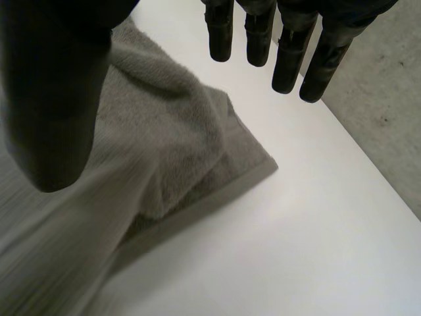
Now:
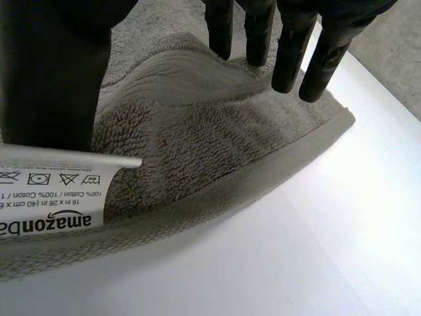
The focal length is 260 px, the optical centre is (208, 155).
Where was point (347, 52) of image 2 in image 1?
hidden
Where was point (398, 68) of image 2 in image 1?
[352, 109]
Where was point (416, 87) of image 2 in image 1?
[366, 127]
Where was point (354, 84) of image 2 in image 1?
[305, 124]
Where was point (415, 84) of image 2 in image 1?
[365, 124]
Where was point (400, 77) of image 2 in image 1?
[354, 116]
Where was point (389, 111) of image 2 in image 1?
[334, 149]
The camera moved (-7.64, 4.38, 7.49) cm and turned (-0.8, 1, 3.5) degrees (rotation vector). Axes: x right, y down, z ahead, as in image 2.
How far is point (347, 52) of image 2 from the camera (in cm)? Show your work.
In image 1: hidden, so can't triangulate
Depth ≈ 59.2 cm
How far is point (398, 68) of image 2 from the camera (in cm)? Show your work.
In image 1: (352, 109)
Lens distortion: small
With the camera's turn undone = (352, 109) rotated by (0.8, -1, -3.5) degrees = (343, 97)
Shift in x = 343 - 398 = -55 px
Pixels from centre = 343 - 208 = 135 px
Depth = (focal length · move right - pixels from centre · move ahead) / shift = (260 · (-7.64) - 135 · 7.49) / (-55) = (-1986.4 - 1011.15) / (-55) = -2997.55 / (-55) = 54.5 cm
